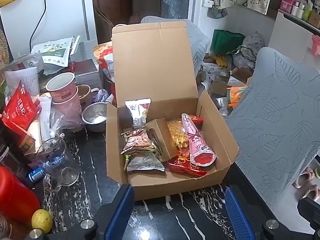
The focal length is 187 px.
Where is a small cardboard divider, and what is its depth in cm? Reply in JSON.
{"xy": [159, 135], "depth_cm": 43.4}
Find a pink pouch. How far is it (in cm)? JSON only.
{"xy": [199, 142], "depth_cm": 46.2}
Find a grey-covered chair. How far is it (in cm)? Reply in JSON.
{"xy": [284, 121], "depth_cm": 61.9}
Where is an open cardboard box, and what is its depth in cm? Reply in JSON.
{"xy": [179, 185], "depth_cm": 37.5}
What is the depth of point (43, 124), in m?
0.408
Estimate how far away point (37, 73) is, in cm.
42.7
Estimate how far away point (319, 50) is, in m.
0.950
